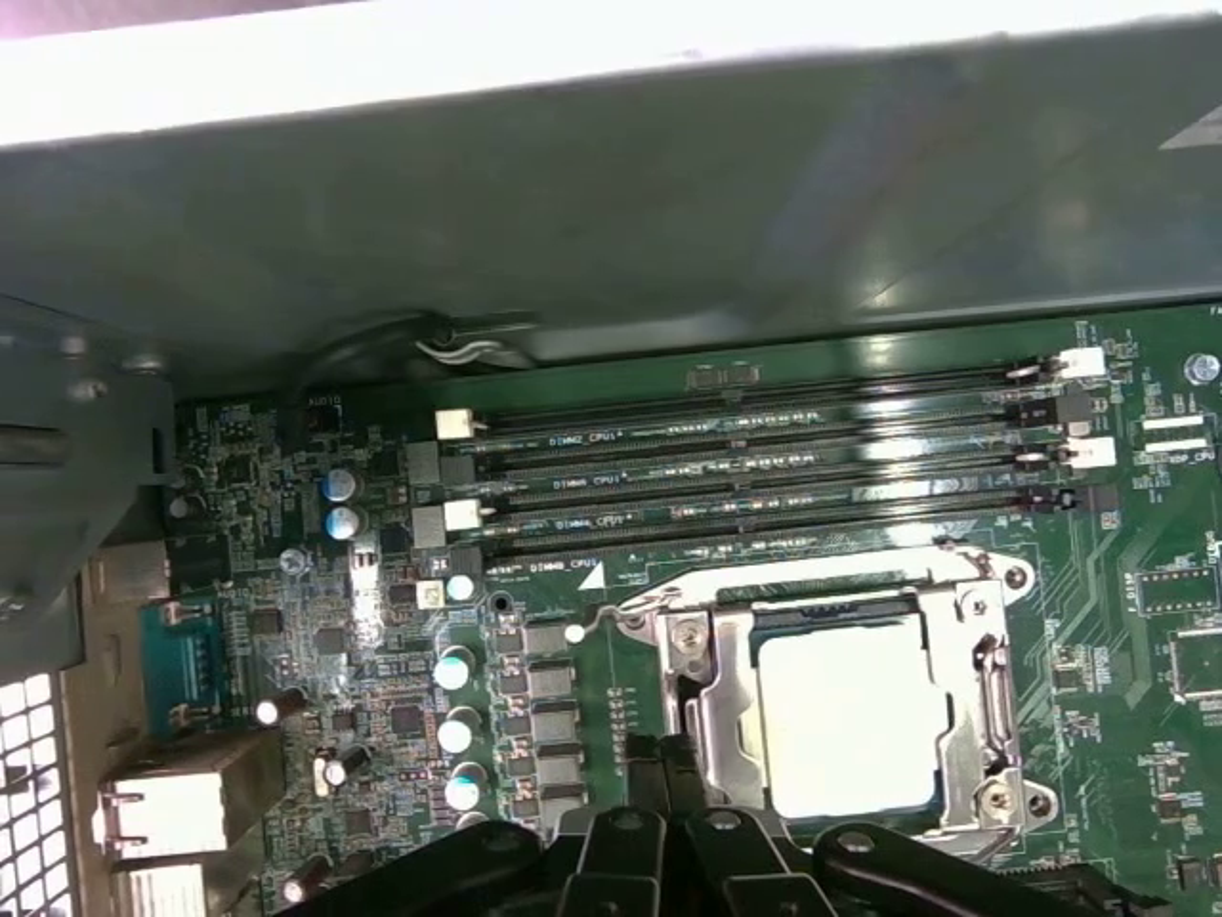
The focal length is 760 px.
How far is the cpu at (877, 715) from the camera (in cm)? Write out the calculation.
Real size ≈ 4.3 cm
Opposite edges: (764, 732), (943, 706)
Apparent size = sqrt((943 - 764)^2 + (732 - 706)^2) = 181 px
Distance = focal length * real size / apparent size = 760 * 4.3 / 181 = 18.1 cm
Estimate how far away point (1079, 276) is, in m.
0.157
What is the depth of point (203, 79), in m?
0.066
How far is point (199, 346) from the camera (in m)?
0.137
